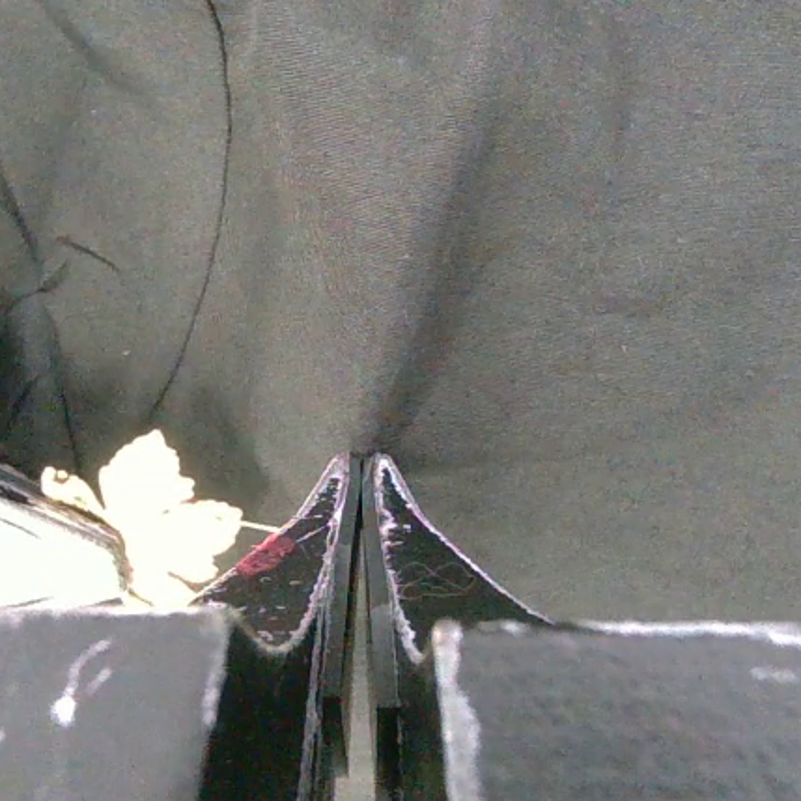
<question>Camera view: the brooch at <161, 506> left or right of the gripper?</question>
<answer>Left</answer>
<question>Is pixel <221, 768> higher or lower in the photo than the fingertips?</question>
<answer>Lower</answer>
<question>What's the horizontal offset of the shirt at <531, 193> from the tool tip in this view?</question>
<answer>Right 3.7 centimetres</answer>
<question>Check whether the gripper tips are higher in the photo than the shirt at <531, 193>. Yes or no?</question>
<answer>No</answer>
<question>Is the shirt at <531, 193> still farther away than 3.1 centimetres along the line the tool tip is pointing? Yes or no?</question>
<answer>Yes</answer>
